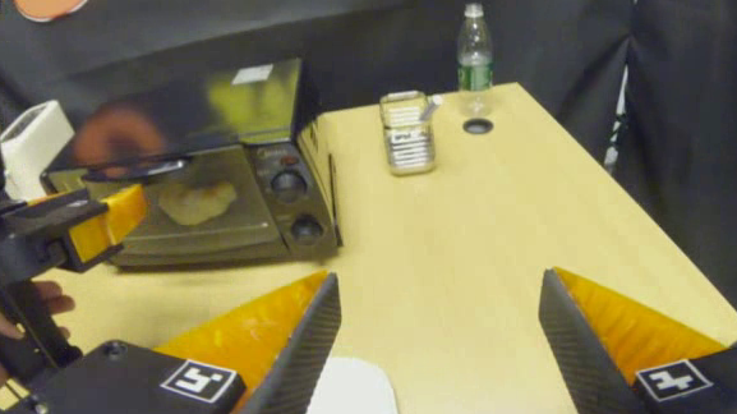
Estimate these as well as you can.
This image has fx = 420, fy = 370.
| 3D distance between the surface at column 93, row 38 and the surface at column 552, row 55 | 44.9 in |
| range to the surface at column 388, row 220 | 20.8 in |
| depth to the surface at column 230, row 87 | 19.7 in |
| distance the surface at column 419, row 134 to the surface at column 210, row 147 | 12.5 in |
